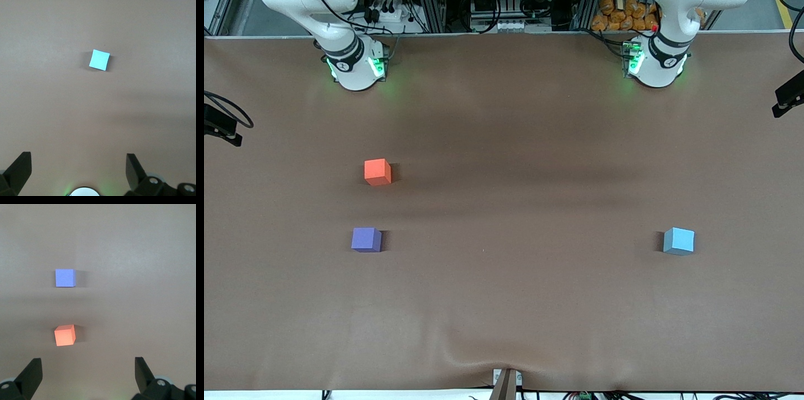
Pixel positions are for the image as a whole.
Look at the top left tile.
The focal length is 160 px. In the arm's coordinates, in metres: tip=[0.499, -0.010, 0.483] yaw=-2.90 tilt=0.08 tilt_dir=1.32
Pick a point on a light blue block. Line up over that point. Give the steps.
Light blue block: at (99, 60)
Where the gripper would land: (90, 98)
Gap right in the image: about 0.033 m
Gap up in the image: about 0.141 m
Image right, in the arm's axes = (cos(yaw), sin(yaw)) = (cos(-2.90), sin(-2.90)) = (-0.971, -0.239)
Image up, in the arm's axes = (-sin(yaw), cos(yaw)) = (0.239, -0.971)
Move = gap right * image right + gap up * image up = 0.033 * (-0.971, -0.239) + 0.141 * (0.239, -0.971) = (0.002, -0.145) m
Target = tip + move = (0.499, -0.010) + (0.002, -0.145) = (0.501, -0.155) m
Length of the move = sqrt(0.002^2 + (-0.145)^2) = 0.145 m
Lined up before moving (within 0.02 m)? 0.145 >= 0.02, so no
